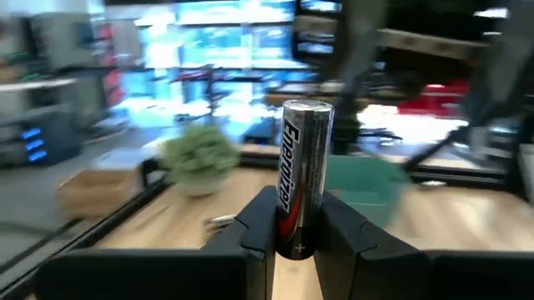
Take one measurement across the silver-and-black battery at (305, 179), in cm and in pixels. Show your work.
Actual size: about 1.3 cm
Endpoints: (279, 178), (324, 181)
Size in pixels = sqrt((324 - 279)^2 + (181 - 178)^2) = 45 px
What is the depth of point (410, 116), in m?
3.602
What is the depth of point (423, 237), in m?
0.426
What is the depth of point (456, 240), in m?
0.419
